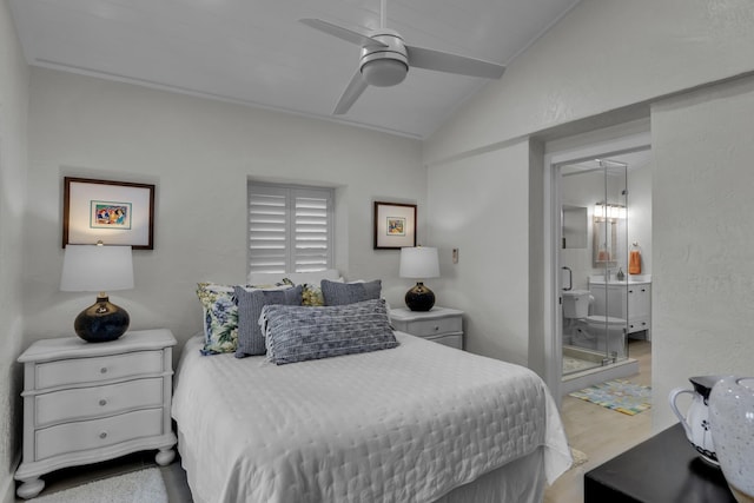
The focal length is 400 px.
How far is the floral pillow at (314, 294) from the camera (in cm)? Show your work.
Opposite edges: (312, 283), (312, 306)
Actual size ~ 16.2 cm
Apparent size = 306 - 283 = 23 px
Depth = focal length * actual size / apparent size = 400 * 16.2 / 23 = 281.7 cm
